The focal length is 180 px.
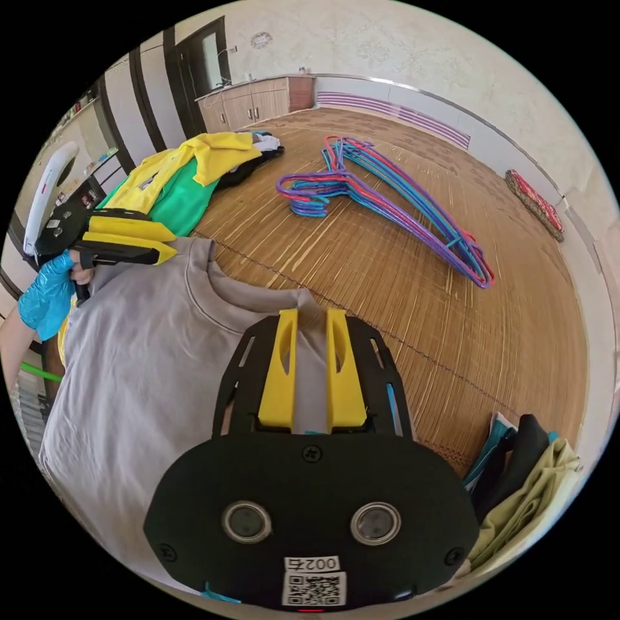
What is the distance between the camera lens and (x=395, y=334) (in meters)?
0.213

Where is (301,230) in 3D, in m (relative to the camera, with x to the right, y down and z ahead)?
(-0.016, -0.135, 0.276)

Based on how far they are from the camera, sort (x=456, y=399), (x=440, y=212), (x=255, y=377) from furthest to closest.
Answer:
(x=440, y=212) → (x=456, y=399) → (x=255, y=377)

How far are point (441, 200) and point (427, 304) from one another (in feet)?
1.221

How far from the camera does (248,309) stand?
20.7 centimetres

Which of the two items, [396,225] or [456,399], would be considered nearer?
[456,399]

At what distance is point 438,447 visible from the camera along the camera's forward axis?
156mm

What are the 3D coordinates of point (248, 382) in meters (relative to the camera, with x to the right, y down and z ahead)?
(-0.027, 0.029, 0.070)

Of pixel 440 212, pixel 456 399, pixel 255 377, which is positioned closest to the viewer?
pixel 255 377

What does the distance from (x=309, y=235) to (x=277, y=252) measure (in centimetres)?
5.9

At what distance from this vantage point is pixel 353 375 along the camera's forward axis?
0.247ft

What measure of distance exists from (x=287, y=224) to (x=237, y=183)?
205 millimetres

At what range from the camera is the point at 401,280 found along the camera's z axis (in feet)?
0.809

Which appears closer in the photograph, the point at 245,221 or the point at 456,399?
the point at 456,399

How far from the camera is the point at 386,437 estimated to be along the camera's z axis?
0.155ft

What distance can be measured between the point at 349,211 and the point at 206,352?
0.325 m

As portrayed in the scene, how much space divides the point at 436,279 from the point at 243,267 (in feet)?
1.001

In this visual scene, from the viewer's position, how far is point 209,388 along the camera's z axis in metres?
0.170

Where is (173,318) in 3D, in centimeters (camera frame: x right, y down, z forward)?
(-18.3, 0.6, 19.7)

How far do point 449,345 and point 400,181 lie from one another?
0.361 metres

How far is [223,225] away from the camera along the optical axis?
281 mm

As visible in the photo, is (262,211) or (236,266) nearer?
(236,266)

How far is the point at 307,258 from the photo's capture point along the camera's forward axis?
0.831 ft
